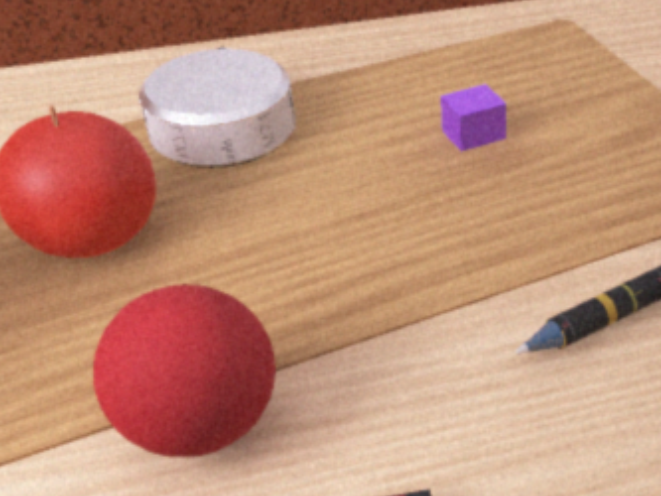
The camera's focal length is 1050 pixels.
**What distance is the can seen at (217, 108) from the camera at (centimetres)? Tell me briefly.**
That's 61.2 cm.

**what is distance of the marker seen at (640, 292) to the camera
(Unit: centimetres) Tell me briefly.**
It's about 48.6 cm away.

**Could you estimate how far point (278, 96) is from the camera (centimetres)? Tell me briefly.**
62.2 cm, roughly.

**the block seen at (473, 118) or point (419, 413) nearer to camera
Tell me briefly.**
Point (419, 413) is closer.

